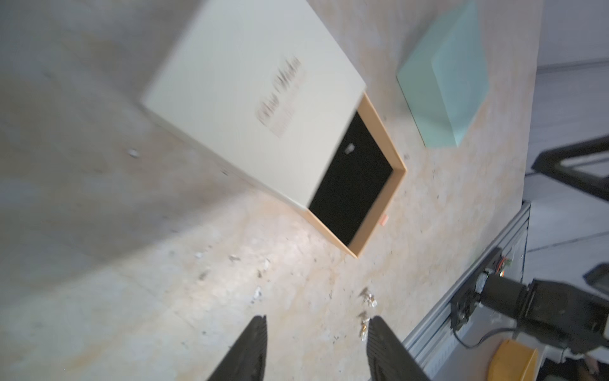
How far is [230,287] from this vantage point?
15.1 cm

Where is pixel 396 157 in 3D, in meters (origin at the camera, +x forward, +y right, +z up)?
(0.187, 0.074, 0.036)

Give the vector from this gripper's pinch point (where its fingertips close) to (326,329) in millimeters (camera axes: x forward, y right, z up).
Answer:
(116, 14, -67)

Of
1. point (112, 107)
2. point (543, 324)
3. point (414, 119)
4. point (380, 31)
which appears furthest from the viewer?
point (543, 324)

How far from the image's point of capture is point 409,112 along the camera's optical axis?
23.2 cm

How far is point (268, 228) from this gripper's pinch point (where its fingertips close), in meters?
0.079

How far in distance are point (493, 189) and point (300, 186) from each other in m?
0.460

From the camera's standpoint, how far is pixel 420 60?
191 millimetres

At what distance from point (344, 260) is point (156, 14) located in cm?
20.8

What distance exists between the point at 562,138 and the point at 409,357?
0.689m

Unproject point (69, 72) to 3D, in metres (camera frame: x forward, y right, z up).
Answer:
(0.095, -0.108, 0.054)

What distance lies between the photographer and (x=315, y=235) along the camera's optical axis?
186 millimetres

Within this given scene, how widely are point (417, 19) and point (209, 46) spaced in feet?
0.735

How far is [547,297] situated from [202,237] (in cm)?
48.1

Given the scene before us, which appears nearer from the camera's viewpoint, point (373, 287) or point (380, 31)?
point (380, 31)

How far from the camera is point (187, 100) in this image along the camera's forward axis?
0.090 m

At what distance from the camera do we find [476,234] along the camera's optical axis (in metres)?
0.399

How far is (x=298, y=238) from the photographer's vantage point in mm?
176

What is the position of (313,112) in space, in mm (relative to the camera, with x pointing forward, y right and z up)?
(124, 1, 49)

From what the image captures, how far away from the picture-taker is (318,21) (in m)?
0.118

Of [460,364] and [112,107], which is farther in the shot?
[460,364]

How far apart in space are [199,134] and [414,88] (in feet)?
0.658

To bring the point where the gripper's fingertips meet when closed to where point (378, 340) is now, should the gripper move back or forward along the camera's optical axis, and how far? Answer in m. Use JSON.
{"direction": "back", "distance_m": 0.017}

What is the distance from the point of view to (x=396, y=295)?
27.5 cm

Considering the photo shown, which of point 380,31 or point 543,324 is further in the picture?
point 543,324

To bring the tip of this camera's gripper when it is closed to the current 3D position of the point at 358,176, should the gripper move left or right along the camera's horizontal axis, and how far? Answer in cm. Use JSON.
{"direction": "right", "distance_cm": 3.7}

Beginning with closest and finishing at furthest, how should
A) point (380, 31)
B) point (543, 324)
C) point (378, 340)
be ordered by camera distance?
point (378, 340), point (380, 31), point (543, 324)
